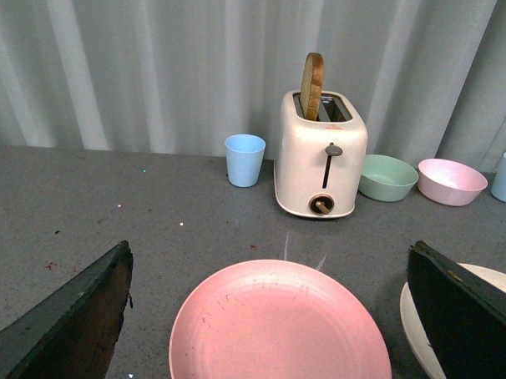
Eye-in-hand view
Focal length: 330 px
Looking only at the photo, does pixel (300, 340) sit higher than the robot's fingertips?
No.

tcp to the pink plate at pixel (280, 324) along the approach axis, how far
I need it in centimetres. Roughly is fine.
18 centimetres or so.

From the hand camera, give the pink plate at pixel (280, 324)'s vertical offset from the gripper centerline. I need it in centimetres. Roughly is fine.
Moving 28 centimetres down aligns it.

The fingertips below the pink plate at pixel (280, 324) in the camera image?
No.

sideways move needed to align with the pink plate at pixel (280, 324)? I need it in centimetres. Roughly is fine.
4 centimetres right, roughly.

